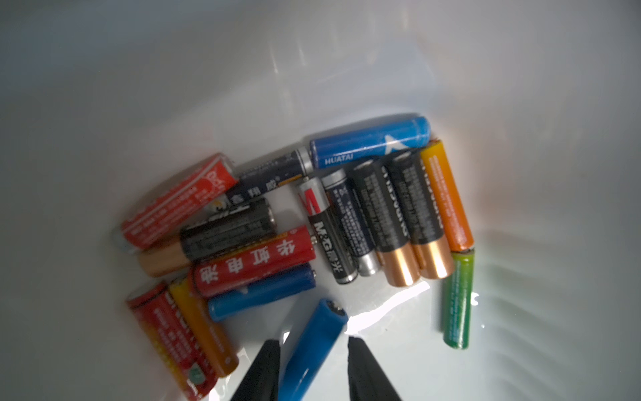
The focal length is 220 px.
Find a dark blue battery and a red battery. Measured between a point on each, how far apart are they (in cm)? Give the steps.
Dark blue battery: pixel (324, 329), depth ≈ 9.2 cm
Red battery: pixel (265, 258), depth ≈ 8.5 cm
Difference across the image ≈ 3.6 cm
Depth difference = 9.2 - 8.5 = 0.7 cm
Total distance = √(difference across the image² + depth difference²) = √(3.6² + 0.7²) = 3.7 cm
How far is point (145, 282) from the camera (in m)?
0.09
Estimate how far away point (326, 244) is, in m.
0.09
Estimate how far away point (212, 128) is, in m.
0.08
